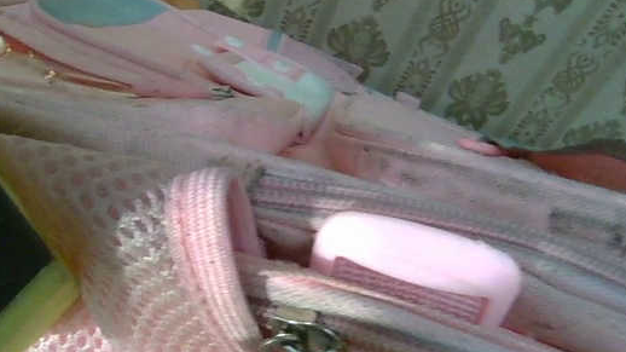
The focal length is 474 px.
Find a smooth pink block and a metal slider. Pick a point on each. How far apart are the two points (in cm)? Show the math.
Smooth pink block: at (416, 266), depth ≈ 7.9 cm
Metal slider: at (301, 345), depth ≈ 7.9 cm
Gap across the image ≈ 2.3 cm
Depth gap = 7.9 − 7.9 = 0.0 cm
Straight-line distance = √(gap across the image² + depth gap²) = √(2.3² + 0.0²) = 2.3 cm
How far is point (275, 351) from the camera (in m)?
0.080
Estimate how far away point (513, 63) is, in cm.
48.1
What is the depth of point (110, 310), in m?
0.086
